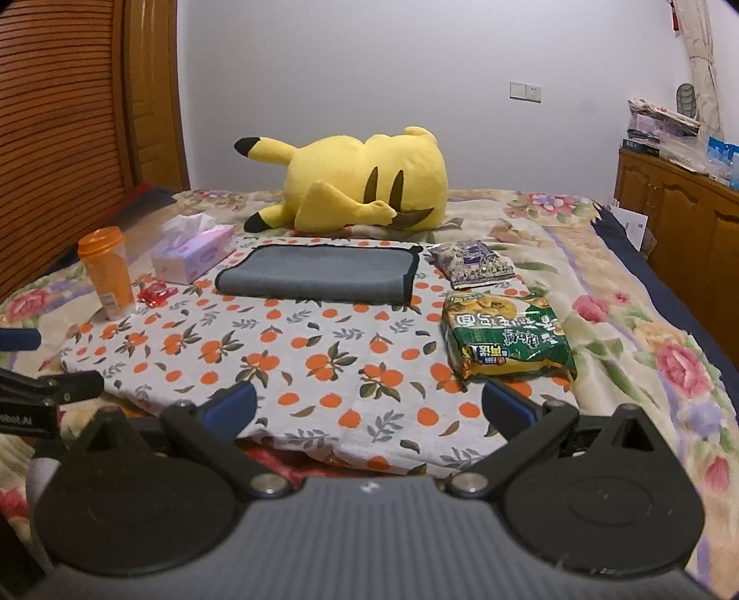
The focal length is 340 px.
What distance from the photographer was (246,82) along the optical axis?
152.7cm

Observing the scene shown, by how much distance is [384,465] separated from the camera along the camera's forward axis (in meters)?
0.26

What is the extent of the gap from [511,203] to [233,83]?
164.2cm

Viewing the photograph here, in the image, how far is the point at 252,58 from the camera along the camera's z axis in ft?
4.74

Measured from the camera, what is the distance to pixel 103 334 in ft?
1.30

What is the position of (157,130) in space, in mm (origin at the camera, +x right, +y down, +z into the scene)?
(-1209, -979, 1474)

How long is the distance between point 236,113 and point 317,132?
20.26 inches

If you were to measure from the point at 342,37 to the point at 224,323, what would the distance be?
1.66 meters

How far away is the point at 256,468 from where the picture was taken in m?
0.06

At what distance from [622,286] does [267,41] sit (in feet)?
6.36

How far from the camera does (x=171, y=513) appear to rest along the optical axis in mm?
42

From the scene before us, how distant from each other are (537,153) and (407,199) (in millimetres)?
1258

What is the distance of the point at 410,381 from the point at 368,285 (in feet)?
0.57

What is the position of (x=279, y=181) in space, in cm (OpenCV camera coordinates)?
(-52.7, -69.8, 181.8)

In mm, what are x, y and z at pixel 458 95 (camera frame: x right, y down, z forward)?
(431, -1033, 1437)

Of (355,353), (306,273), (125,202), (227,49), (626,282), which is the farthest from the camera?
(227,49)

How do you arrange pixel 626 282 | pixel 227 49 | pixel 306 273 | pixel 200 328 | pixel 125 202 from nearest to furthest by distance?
pixel 200 328
pixel 306 273
pixel 626 282
pixel 125 202
pixel 227 49

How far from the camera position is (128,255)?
0.65 m

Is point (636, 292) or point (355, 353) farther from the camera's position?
point (636, 292)

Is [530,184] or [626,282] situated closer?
[626,282]

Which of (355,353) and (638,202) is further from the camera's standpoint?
(638,202)

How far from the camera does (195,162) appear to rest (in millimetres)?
1819

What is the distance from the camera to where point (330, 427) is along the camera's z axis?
28.1cm
